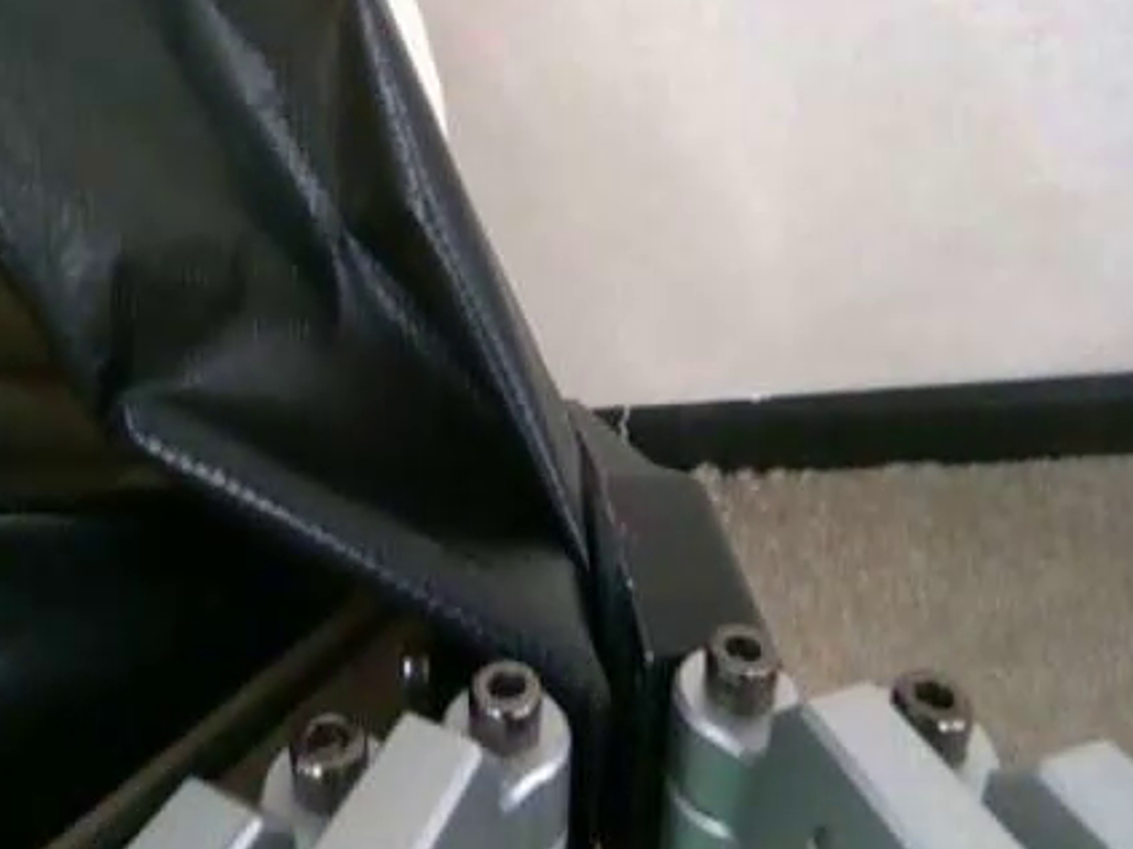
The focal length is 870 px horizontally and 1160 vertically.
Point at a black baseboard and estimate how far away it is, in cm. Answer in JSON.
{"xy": [997, 413], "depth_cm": 49.2}
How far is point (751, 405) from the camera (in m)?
0.515
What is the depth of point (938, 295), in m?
0.446
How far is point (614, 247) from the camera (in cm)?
44.8
